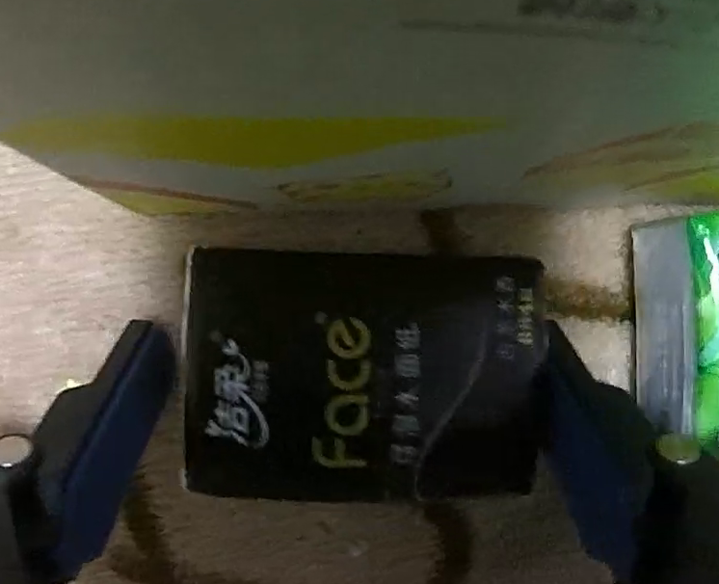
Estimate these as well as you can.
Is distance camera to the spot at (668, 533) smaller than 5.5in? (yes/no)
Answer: yes
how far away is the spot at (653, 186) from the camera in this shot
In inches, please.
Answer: approximately 3.8in
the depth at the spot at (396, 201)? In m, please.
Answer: approximately 0.112m
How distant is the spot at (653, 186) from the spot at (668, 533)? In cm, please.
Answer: approximately 6.0cm
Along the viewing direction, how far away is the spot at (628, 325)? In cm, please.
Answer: approximately 12.6cm
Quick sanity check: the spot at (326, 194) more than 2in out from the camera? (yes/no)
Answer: yes
